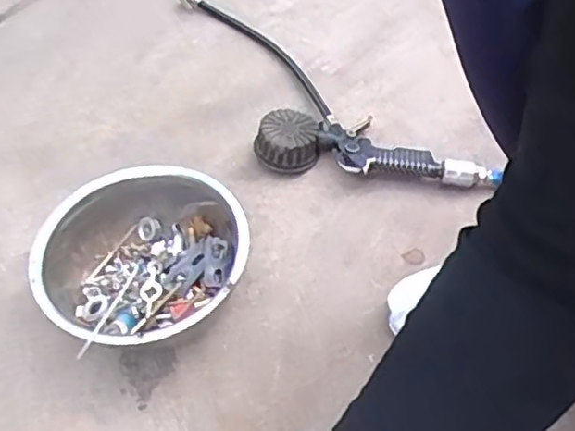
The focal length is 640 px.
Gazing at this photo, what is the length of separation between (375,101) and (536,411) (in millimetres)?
520

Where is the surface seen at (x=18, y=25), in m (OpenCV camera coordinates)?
(-0.352, -0.250, 0.857)

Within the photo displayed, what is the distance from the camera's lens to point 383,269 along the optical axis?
63.2 centimetres

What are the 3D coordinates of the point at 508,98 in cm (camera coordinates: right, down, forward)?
(10.3, -5.4, 29.2)

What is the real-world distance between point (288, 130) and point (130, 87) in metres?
0.234

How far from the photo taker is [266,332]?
23.47 inches

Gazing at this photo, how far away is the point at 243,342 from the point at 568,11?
1.390 feet

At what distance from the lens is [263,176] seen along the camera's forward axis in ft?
2.337

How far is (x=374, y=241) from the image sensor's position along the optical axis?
653mm

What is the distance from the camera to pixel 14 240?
2.159 feet

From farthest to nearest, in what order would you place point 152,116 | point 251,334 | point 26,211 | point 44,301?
point 152,116
point 26,211
point 251,334
point 44,301

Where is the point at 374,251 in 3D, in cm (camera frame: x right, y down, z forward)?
(8.8, 3.6, 64.4)

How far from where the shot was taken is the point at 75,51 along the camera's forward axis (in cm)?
82.6

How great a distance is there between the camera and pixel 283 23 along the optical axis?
869 mm

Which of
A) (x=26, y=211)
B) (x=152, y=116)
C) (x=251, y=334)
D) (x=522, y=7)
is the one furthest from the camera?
(x=152, y=116)

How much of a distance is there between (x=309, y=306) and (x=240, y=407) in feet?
0.372

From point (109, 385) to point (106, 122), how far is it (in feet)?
1.062

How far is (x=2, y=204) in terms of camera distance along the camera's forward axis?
690 mm

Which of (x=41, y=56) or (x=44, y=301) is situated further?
(x=41, y=56)

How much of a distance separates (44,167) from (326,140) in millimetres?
308

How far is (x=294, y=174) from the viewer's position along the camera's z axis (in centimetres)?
70.2

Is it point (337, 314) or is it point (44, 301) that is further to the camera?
point (337, 314)

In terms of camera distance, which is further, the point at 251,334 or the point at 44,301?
the point at 251,334
